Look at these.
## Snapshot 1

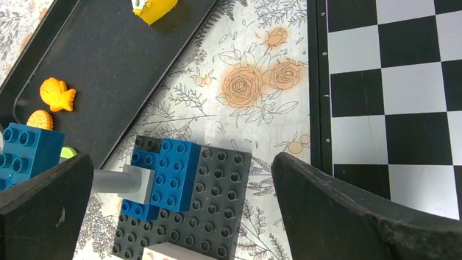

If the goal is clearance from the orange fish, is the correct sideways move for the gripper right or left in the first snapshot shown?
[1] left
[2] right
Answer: [2] right
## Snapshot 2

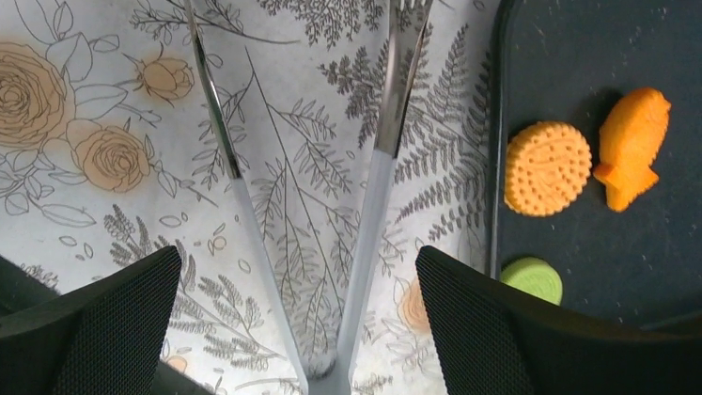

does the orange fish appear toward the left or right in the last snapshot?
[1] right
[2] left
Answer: [1] right
